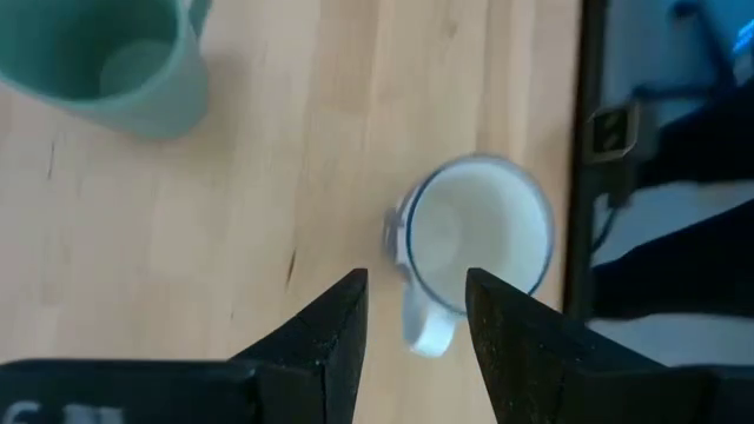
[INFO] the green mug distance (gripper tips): 0.271 meters
